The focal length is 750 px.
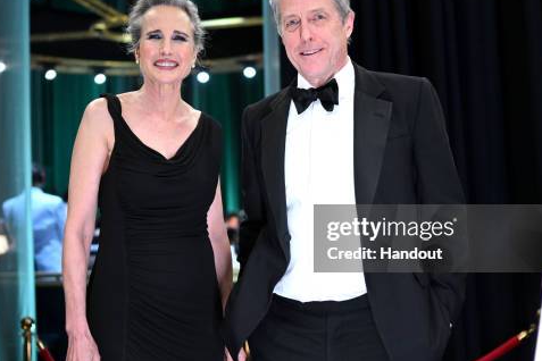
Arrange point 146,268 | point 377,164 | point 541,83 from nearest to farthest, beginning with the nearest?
point 377,164 → point 146,268 → point 541,83

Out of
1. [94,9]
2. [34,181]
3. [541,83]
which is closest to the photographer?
[541,83]

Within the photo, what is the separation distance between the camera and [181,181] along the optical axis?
2.45 metres

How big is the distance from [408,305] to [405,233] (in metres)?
0.20

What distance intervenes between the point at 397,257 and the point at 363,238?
104 mm

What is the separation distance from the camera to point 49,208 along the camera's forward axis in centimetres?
600

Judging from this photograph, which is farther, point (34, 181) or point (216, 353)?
point (34, 181)

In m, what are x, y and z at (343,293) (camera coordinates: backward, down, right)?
(-2.05, 0.31, 0.20)

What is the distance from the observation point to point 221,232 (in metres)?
2.62

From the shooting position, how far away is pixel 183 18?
8.20 feet

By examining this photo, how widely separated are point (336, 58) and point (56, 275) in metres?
3.86

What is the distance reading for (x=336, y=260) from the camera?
2.08m

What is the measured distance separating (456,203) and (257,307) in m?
0.63

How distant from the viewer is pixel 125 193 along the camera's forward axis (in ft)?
7.82

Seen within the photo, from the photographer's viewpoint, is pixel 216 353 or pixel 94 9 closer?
pixel 216 353

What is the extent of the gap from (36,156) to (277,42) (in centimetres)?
1018

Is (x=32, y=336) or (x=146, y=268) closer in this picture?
(x=146, y=268)

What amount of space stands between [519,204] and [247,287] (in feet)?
6.61

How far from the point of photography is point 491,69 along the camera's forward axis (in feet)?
12.0

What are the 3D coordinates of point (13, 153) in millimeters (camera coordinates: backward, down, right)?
(-4333, -156, -1514)

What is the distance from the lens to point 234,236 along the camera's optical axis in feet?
26.3

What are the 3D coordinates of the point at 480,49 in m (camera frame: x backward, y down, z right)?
(-3.67, -0.64, 1.02)

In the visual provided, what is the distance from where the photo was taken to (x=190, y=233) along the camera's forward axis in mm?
2472
